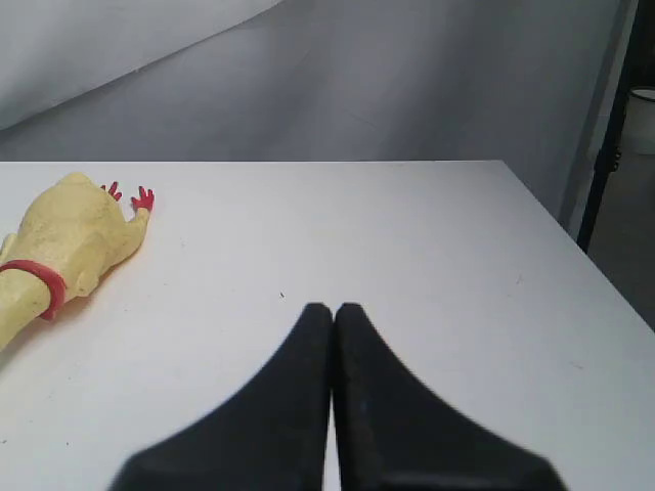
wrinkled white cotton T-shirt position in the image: not in this picture
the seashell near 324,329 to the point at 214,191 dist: seashell not visible
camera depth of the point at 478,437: 6.3 centimeters
